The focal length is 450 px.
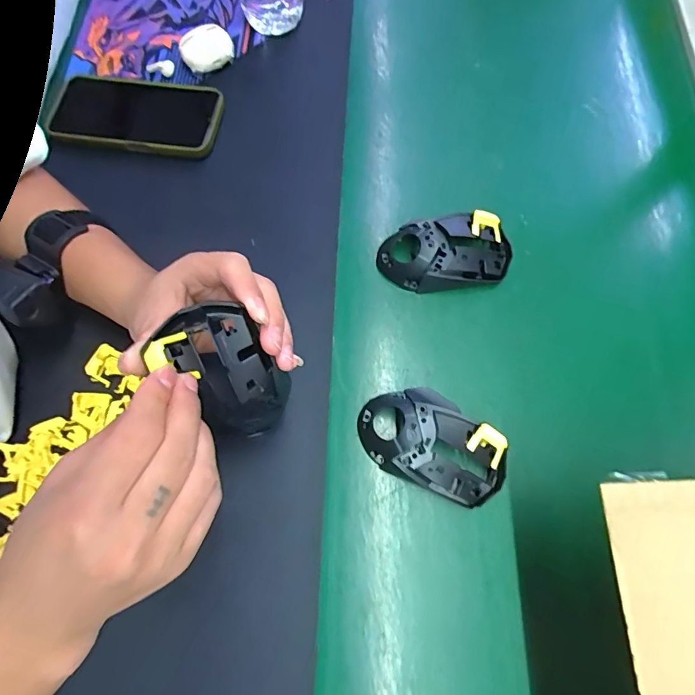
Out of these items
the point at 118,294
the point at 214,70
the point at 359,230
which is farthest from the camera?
the point at 359,230

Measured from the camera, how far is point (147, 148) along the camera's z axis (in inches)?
17.26

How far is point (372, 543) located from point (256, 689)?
12.4 centimetres

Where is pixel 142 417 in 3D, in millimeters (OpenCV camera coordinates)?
(-96, 33, 211)

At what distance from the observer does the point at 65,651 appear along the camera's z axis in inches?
8.66

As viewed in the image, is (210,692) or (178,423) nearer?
(178,423)

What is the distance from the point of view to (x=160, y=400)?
0.731 ft

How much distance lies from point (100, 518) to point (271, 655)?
0.203m

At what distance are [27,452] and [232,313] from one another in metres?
0.237

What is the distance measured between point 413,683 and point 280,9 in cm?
63.1

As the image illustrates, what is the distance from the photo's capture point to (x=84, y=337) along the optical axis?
385 millimetres

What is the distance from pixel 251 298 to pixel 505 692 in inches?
12.51

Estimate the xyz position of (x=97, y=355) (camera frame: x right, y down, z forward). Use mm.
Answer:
(-207, 7, 375)

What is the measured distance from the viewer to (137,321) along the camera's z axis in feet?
0.961

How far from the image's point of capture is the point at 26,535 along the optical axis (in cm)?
20.2

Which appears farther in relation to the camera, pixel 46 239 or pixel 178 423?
pixel 46 239

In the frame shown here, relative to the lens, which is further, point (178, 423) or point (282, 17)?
point (282, 17)

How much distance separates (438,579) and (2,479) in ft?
1.107

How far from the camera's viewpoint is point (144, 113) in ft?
1.540

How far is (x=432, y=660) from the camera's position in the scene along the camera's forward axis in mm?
320

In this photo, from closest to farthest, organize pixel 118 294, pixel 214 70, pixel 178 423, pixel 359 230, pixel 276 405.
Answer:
pixel 178 423 < pixel 276 405 < pixel 118 294 < pixel 214 70 < pixel 359 230

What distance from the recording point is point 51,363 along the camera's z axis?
377 millimetres

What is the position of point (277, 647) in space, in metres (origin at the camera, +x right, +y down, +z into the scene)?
(-0.049, 0.212, 0.321)
